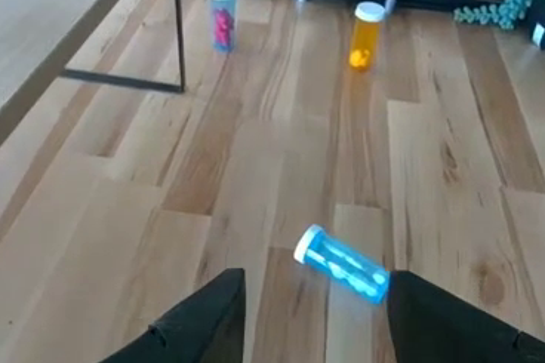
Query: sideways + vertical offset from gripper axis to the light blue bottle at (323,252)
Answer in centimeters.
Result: Move 1.6cm to the right and 7.8cm down.
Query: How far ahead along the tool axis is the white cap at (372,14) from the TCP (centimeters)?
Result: 39.5cm ahead.
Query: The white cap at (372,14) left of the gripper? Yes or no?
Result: No.
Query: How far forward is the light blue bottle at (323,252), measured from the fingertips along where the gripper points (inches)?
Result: Estimated 7.4in.
